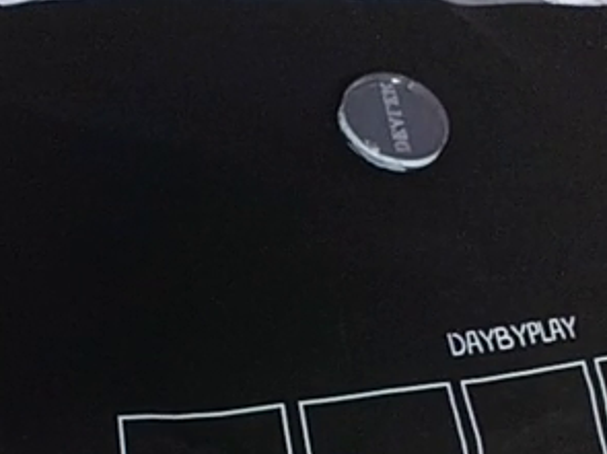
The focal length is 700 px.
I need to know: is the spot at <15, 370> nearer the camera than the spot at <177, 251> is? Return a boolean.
true
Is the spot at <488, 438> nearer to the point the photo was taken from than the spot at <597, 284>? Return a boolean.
true
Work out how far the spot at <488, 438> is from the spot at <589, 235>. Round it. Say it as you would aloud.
thirteen centimetres
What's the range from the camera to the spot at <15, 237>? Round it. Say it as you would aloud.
thirty centimetres
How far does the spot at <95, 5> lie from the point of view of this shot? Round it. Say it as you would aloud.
thirty-eight centimetres
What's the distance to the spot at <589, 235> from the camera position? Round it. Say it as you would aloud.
thirty-six centimetres
